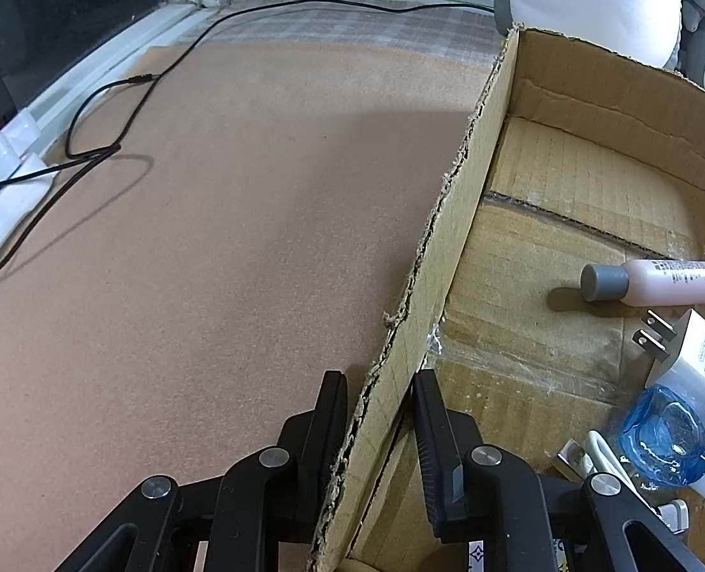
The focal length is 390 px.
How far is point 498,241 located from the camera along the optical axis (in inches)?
6.33

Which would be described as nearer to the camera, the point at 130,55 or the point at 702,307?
the point at 702,307

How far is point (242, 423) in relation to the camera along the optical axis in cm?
13.2

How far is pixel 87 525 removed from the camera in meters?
0.108

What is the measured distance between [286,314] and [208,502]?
9.2 centimetres

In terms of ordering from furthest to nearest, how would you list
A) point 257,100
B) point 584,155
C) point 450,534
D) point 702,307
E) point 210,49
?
point 210,49
point 257,100
point 584,155
point 702,307
point 450,534

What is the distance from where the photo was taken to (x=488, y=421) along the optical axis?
0.121 m

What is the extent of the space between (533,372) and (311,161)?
5.89 inches

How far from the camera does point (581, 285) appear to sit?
0.141m

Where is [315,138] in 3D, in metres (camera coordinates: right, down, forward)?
(-0.022, -0.084, 0.211)

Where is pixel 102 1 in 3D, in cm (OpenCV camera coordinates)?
(-27.9, -30.3, 27.2)

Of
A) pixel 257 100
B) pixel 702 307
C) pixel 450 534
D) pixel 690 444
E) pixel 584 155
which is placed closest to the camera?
pixel 450 534

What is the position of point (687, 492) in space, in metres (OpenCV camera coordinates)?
(0.120, 0.077, 0.088)

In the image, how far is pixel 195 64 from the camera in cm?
28.6

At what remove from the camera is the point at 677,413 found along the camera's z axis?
9.7 centimetres

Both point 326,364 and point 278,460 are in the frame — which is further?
point 326,364

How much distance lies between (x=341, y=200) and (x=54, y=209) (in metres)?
0.196

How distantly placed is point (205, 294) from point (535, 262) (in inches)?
5.60

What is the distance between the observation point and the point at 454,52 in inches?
10.73

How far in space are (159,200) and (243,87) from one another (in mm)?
115

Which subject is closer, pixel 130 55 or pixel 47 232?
pixel 47 232

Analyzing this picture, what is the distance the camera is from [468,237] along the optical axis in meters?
0.163

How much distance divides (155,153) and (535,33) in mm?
239
